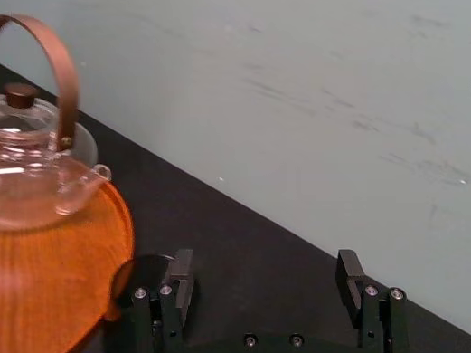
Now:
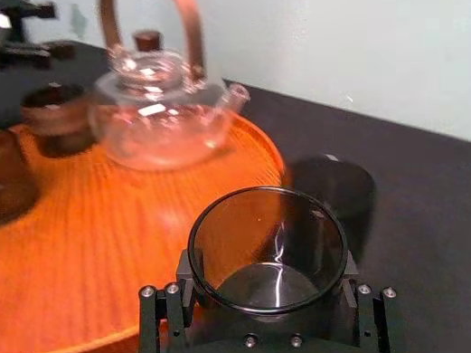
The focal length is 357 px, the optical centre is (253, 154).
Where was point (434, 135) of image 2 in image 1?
[280, 229]
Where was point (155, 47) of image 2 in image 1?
[28, 105]
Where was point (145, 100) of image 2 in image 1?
[1, 157]
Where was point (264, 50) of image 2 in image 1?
[152, 113]
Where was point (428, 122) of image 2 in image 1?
[279, 216]
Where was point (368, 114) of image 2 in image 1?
[232, 196]
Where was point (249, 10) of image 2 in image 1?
[146, 74]
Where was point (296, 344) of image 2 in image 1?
on the gripper
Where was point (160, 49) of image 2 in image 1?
[33, 107]
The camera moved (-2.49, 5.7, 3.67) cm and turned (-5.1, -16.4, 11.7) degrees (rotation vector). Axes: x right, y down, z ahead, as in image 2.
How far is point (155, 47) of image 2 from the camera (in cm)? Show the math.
Match in image 1: (28, 105)
Lens distortion: small
With the camera's turn undone = (28, 105) rotated by (5.1, 16.4, -11.7) degrees = (142, 112)
Parallax in y = 112 − 47 = 65 px
Pixels from centre = 112 − 154 = -42 px
Depth = (focal length × move down − pixels from centre × move ahead) / parallax = (357 × 5.7 − (-42) × 3.67) / 65 = (2034.9 − (-154.14)) / 65 = 2189.04 / 65 = 33.7 cm
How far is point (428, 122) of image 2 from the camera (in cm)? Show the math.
Match in image 1: (279, 216)
Lens distortion: small
With the camera's turn undone = (279, 216) rotated by (5.1, 16.4, -11.7) degrees = (395, 169)
Parallax in y = 169 − 122 = 47 px
Pixels from centre = 169 − 154 = 15 px
Depth = (focal length × move down − pixels from centre × move ahead) / parallax = (357 × 5.7 − 15 × 3.67) / 47 = (2034.9 − 55.05) / 47 = 1979.85 / 47 = 42.1 cm
